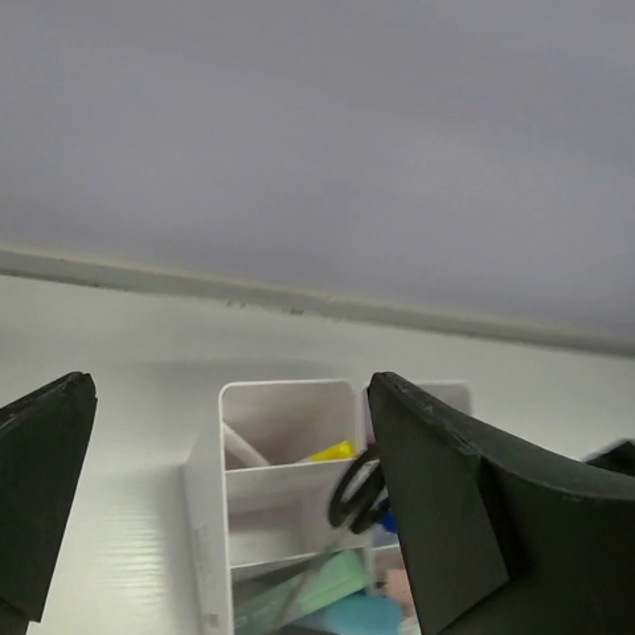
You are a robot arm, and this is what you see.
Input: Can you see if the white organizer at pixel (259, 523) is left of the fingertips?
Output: No
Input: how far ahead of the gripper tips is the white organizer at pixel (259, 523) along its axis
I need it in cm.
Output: Moving straight along its axis, the tool tip reaches the level of the white organizer at pixel (259, 523) after 5.4 cm.
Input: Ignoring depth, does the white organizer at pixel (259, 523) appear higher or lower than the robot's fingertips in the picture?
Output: In the picture, the white organizer at pixel (259, 523) appears lower than the robot's fingertips.
